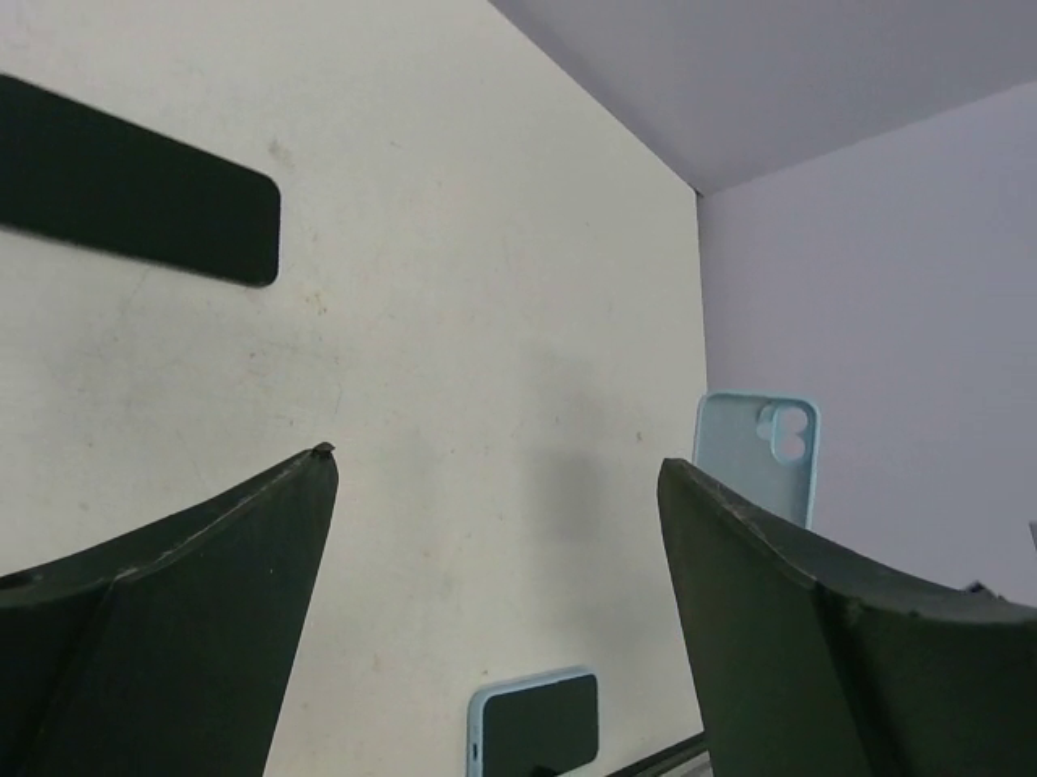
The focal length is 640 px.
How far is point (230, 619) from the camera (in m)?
0.097
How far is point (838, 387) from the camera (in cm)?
79.2
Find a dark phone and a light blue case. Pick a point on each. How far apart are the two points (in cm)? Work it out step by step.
Dark phone: pixel (91, 178), depth ≈ 31.6 cm
Light blue case: pixel (754, 437), depth ≈ 41.0 cm
Gap across the image ≈ 39.1 cm
Depth gap = 41.0 − 31.6 = 9.4 cm
Distance = √(gap across the image² + depth gap²) = √(39.1² + 9.4²) = 40.2 cm
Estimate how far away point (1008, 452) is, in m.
0.672
